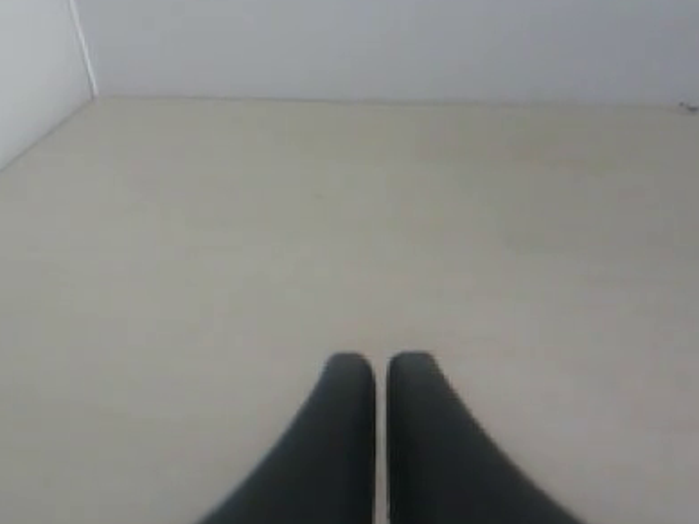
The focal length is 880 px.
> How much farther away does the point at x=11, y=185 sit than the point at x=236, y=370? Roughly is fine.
221 millimetres
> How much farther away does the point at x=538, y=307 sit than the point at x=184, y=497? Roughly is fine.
84 millimetres
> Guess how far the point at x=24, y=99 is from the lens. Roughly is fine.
734 millimetres
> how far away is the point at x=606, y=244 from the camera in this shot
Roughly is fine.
514 millimetres
